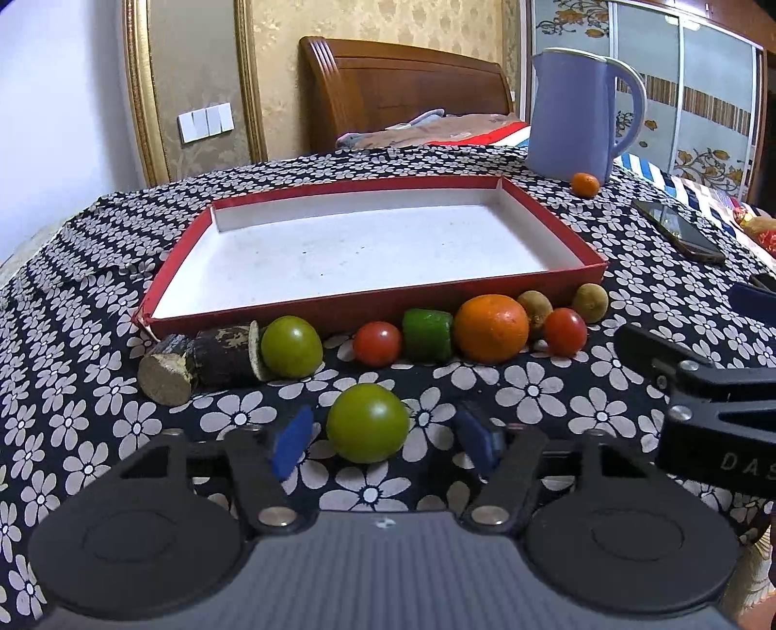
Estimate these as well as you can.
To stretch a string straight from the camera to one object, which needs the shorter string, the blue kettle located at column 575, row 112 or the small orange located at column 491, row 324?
the small orange
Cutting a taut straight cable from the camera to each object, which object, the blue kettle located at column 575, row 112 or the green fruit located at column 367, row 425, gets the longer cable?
the blue kettle
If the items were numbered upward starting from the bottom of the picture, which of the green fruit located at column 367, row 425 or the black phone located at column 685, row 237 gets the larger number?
the black phone
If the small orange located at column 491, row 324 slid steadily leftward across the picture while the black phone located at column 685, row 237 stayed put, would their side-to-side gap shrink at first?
no
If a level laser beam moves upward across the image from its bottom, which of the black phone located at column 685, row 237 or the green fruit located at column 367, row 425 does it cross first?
the green fruit
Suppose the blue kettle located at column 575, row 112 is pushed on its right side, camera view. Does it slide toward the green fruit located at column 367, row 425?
yes
